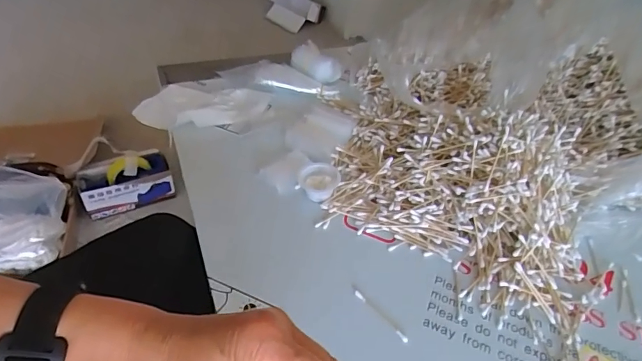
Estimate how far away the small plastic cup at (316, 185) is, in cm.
56.6
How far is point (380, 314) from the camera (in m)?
0.454
